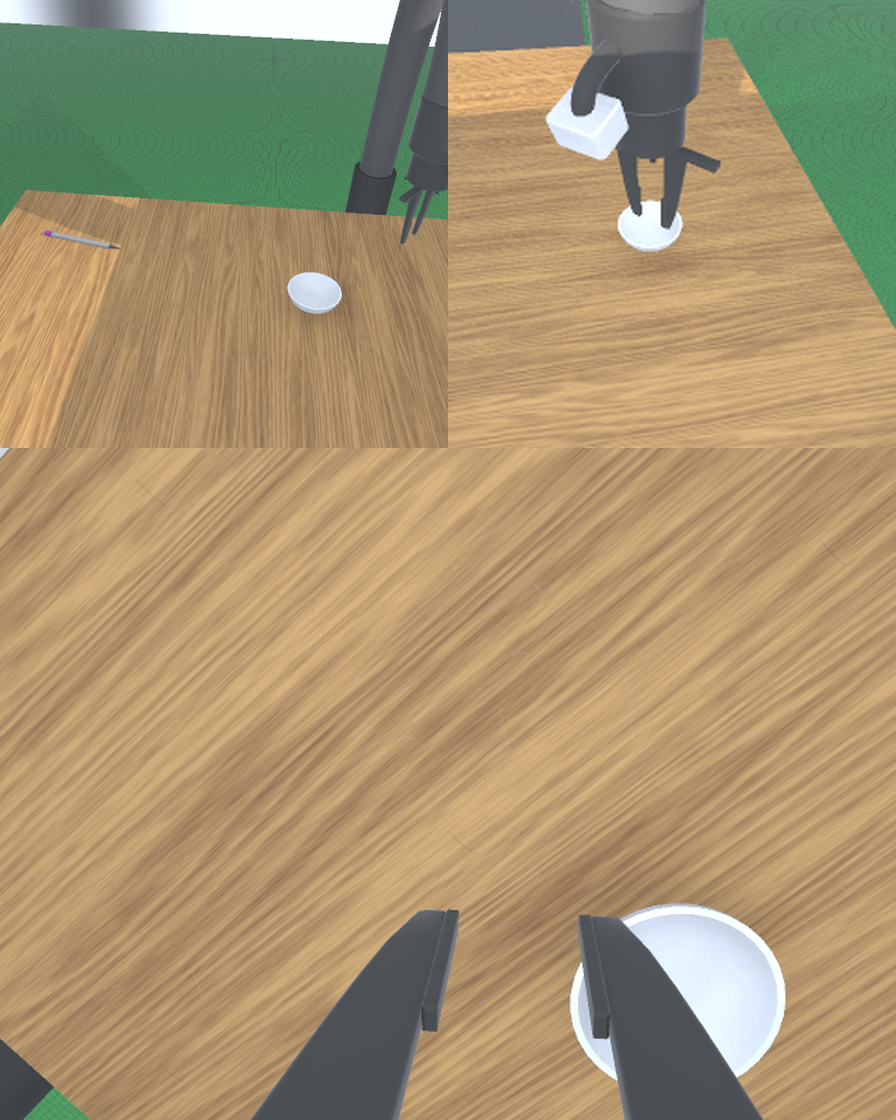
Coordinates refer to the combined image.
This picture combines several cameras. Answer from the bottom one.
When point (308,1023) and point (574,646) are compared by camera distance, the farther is point (308,1023).
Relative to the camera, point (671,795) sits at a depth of 28.6 centimeters.
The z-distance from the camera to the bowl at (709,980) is 30.1 centimeters.
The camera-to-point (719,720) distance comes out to 27.7 centimeters.
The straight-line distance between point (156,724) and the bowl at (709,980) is 25.1 centimeters.
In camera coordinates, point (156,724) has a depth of 30.2 centimeters.
